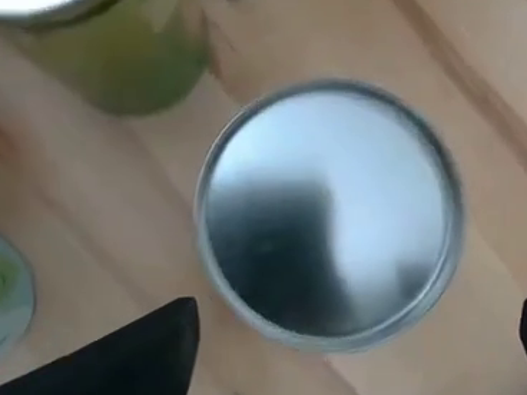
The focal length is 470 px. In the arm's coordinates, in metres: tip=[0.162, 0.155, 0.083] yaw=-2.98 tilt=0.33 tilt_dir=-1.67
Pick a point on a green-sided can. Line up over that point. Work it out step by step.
Green-sided can: pixel (98, 32)
Going straight down, the gripper lands at: (328, 268)
Offset right in the image: about -0.068 m
Offset up in the image: about 0.071 m
Image right, in the arm's axes = (cos(yaw), sin(yaw)) = (cos(-2.98), sin(-2.98)) = (-0.987, -0.161)
Image up, in the arm's axes = (-sin(yaw), cos(yaw)) = (0.161, -0.987)
Move = offset right * image right + offset up * image up = -0.068 * (-0.987, -0.161) + 0.071 * (0.161, -0.987) = (0.079, -0.059) m
Goal = tip + move = (0.162, 0.155) + (0.079, -0.059) = (0.241, 0.096) m
Length of the move = sqrt(0.079^2 + (-0.059)^2) = 0.099 m
Lined up to begin with (within 0.02 m)? 0.099 >= 0.02, so no
